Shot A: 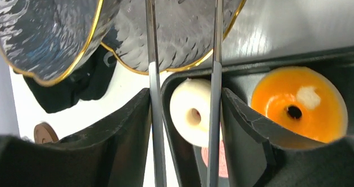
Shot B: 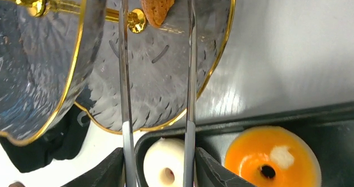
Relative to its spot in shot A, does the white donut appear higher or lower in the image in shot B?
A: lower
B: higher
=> A: lower
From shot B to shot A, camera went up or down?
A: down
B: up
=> A: down
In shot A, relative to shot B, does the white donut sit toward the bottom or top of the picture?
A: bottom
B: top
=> B: top
